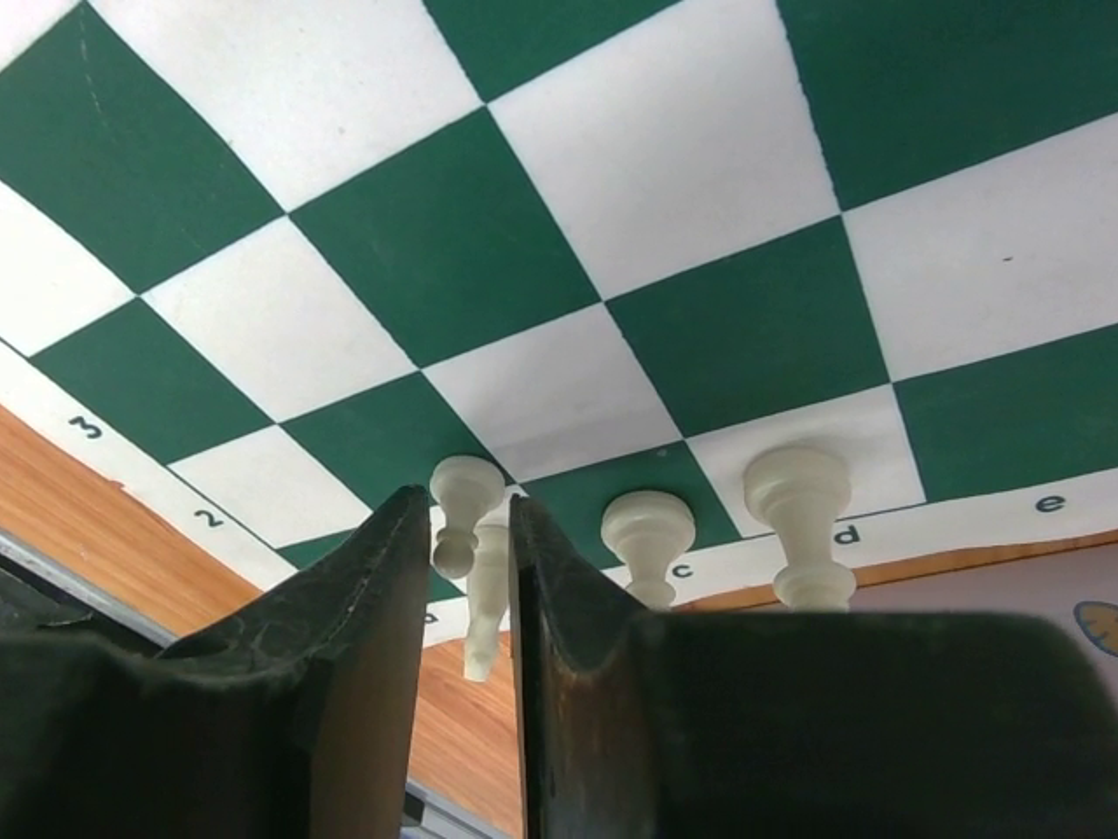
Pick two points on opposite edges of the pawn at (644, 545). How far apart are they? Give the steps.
Actual size ≈ 1.7 cm
Edges: (602, 531), (678, 557)
Size in pixels = √((678 − 602)² + (557 − 531)²) = 80 px
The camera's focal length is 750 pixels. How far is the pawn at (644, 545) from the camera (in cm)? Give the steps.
Distance = focal length × actual size / size in pixels = 750 × 1.7 / 80 = 15.9 cm
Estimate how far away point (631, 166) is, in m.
0.104
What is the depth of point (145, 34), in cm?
9.8
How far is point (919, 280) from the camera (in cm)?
11.2
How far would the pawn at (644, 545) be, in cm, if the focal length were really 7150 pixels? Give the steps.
Distance = focal length × actual size / size in pixels = 7150 × 1.7 / 80 = 151.9 cm
